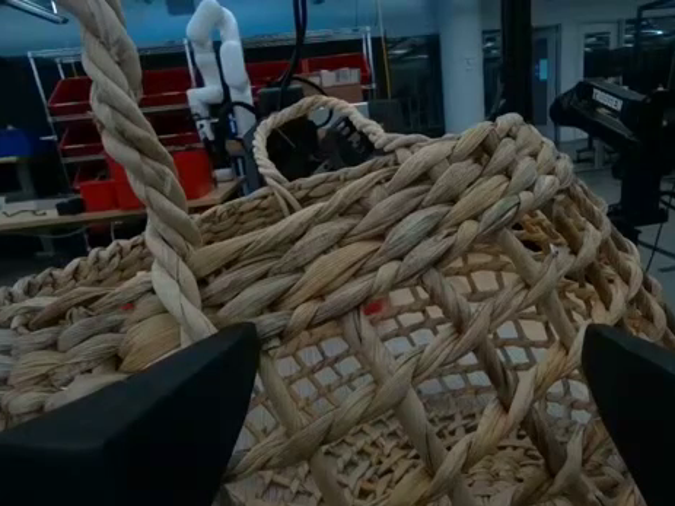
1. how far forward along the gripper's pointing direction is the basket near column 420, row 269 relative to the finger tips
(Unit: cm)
approx. 1.0 cm
